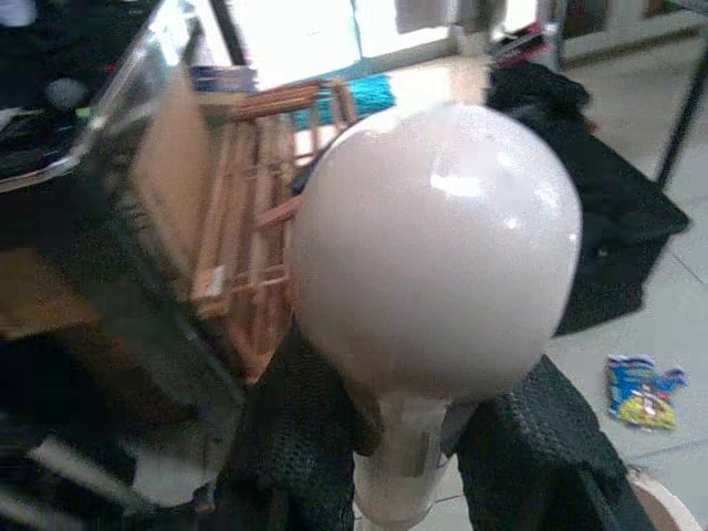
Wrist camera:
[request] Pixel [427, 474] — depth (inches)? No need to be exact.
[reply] 3
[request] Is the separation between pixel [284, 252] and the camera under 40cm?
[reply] No.
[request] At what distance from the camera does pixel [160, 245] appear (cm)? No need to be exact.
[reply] 57
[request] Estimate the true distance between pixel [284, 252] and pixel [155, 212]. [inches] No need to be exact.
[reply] 7
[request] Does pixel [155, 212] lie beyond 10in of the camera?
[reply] Yes.
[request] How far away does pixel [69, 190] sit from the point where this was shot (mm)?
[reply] 393
